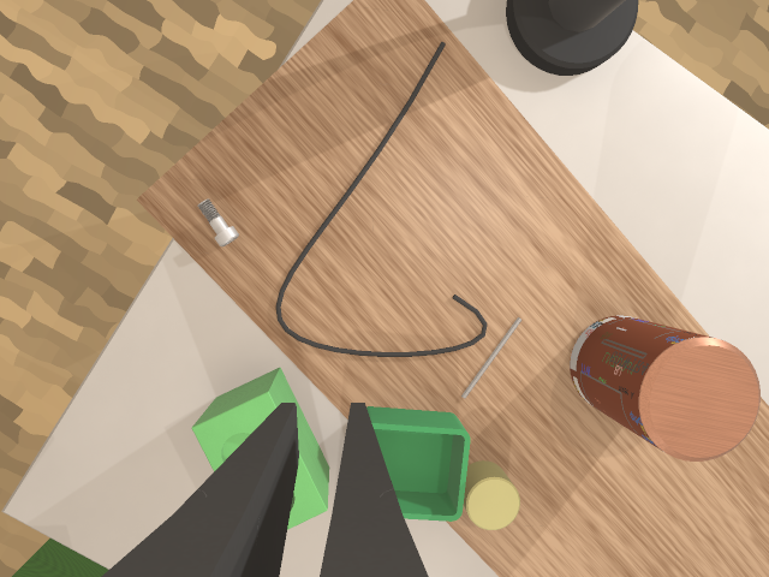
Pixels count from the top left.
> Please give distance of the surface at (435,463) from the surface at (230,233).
~22.5cm.
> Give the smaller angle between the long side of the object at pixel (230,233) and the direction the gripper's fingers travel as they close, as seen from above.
~57 deg.
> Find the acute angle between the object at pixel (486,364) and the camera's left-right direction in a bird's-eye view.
~54 deg.
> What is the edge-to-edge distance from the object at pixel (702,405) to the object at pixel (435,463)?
~9.1cm.
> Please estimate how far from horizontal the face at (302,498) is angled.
~0 deg.
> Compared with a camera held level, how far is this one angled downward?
~84 deg.
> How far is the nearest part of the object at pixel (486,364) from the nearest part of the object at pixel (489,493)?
~5.0cm.
